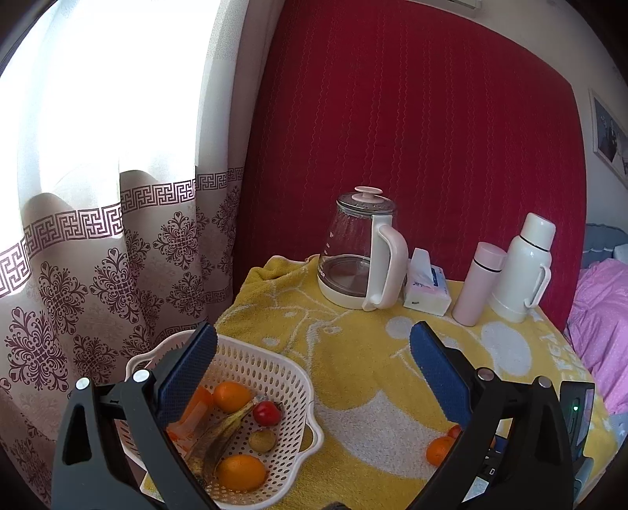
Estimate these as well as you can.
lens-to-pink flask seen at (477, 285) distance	14.5 inches
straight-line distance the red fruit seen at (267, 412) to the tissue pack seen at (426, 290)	13.8 inches
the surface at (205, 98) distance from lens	20.2 inches
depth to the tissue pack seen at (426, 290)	16.5 inches
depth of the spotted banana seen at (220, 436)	6.6 inches
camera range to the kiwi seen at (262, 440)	7.1 inches
